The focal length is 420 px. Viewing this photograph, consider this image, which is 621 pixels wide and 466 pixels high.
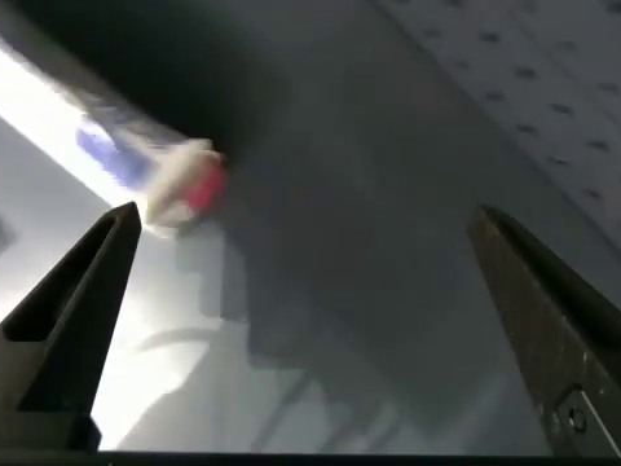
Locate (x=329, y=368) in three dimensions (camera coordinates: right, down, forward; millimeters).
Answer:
(10, 71, 223)

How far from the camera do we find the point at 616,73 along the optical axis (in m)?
0.19

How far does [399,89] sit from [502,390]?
176 millimetres

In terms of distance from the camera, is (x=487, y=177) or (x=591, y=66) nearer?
(x=591, y=66)

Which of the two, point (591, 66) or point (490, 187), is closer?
point (591, 66)

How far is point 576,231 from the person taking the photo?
10.12 inches

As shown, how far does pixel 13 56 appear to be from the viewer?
159mm

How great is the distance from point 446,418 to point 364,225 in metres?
0.11

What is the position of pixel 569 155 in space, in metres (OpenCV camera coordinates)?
(0.136, -0.041, 0.235)

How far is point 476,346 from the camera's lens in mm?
239

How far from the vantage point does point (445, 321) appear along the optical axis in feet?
0.78

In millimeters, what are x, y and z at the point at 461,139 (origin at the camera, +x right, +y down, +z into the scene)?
(86, -54, 250)

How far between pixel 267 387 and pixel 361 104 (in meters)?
0.16

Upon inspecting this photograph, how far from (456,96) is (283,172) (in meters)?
0.11

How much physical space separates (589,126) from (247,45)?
18.1 cm

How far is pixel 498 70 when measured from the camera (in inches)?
8.93

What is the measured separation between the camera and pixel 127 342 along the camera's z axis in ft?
0.68

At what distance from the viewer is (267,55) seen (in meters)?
0.24

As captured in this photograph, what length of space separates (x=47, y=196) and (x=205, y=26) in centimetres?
12.8

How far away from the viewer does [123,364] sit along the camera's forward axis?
0.20 meters
